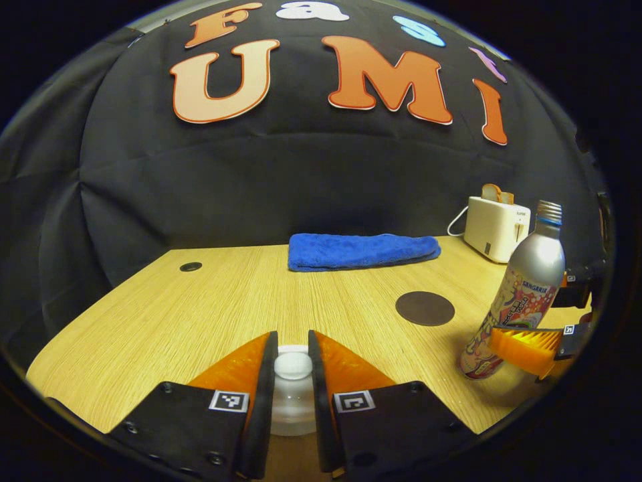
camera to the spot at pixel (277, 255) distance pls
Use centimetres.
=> 51.3 centimetres
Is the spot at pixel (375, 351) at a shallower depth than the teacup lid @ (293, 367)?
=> no
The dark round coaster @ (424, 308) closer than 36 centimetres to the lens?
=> yes
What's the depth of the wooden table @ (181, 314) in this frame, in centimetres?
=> 26.4 centimetres
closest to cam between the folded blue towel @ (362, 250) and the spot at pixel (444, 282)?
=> the spot at pixel (444, 282)
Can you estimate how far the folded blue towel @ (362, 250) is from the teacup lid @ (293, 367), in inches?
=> 15.3 inches
